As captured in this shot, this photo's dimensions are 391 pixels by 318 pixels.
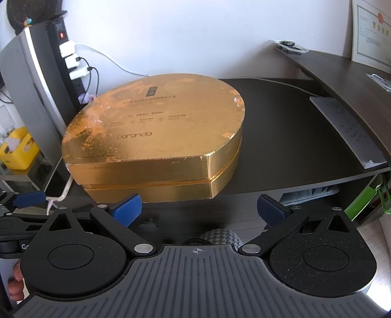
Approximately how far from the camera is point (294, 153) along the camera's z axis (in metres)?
0.34

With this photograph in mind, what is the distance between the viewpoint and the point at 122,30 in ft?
1.54

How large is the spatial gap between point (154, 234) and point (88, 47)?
667 mm

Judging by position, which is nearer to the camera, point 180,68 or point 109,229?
point 109,229

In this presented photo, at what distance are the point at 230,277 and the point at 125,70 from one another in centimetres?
69.7

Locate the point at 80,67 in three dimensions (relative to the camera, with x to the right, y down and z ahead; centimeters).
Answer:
(-41.3, -30.2, 47.7)

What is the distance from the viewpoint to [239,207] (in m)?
0.33

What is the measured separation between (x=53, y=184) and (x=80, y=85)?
393 mm

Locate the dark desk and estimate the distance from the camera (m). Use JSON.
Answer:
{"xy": [293, 127], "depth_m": 0.395}

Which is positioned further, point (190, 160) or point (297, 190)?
point (297, 190)

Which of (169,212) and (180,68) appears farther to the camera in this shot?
(180,68)

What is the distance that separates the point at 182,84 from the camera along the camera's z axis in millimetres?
380

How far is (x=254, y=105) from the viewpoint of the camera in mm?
474

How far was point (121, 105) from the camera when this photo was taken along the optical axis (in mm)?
337

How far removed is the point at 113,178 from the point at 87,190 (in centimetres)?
7.4

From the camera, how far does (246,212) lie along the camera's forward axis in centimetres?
35.3

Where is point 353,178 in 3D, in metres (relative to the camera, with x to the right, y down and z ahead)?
(0.327, 0.051, 0.284)

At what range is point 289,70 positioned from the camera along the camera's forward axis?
574 millimetres
